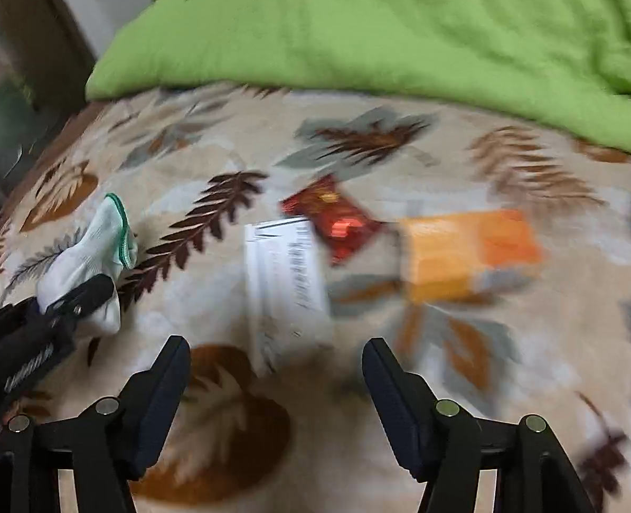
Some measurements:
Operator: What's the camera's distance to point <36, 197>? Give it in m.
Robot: Point <36, 197> has a depth from the camera of 0.38 metres.
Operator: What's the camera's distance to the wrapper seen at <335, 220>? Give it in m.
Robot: The wrapper seen at <335, 220> has a depth from the camera of 0.23 metres.
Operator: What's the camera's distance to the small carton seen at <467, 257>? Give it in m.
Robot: The small carton seen at <467, 257> has a depth from the camera of 0.20 metres.
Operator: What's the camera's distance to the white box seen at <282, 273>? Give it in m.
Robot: The white box seen at <282, 273> has a depth from the camera of 0.22 metres.
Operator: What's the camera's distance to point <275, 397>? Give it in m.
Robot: Point <275, 397> has a depth from the camera of 0.18 metres.
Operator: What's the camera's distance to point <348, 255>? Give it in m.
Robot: Point <348, 255> has a depth from the camera of 0.23 metres.
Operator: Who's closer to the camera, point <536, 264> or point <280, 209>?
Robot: Of the two, point <536, 264> and point <280, 209>, the one nearest the camera is point <536, 264>.
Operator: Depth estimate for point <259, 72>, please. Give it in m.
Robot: Point <259, 72> is at a depth of 0.39 metres.
